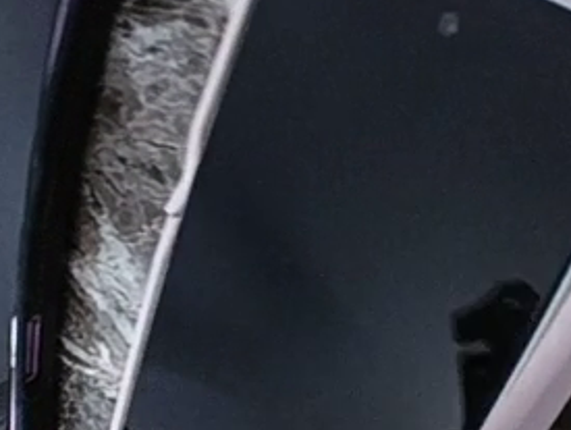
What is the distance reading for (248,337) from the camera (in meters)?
0.111

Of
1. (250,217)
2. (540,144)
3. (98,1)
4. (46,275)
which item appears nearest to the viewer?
(540,144)

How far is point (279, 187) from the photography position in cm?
10.5

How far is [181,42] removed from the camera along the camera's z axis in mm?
132

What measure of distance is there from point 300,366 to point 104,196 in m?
0.068

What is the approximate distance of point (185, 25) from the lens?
0.131m

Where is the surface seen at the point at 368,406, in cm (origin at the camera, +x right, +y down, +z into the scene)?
(1.1, 2.6, 9.4)

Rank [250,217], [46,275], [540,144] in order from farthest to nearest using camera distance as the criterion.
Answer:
1. [46,275]
2. [250,217]
3. [540,144]

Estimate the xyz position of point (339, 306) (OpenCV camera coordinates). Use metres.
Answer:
(0.007, 0.013, 0.097)

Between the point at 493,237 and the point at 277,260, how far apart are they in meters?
0.036

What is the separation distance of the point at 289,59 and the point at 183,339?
53 mm

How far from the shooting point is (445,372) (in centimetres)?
8.5

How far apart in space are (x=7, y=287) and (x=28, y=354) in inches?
0.64

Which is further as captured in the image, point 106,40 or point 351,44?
point 106,40

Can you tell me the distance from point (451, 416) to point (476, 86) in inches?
1.60

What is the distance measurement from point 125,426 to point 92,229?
1.72 inches

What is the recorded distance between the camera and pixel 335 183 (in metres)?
0.098

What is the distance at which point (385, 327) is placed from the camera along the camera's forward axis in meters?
0.092

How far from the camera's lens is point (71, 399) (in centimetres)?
17.1

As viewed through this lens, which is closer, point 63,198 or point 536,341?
point 536,341

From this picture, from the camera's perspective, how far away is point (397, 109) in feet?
0.294

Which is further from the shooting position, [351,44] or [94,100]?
[94,100]

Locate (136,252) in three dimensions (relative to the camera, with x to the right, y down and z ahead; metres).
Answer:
(-0.031, 0.008, 0.148)
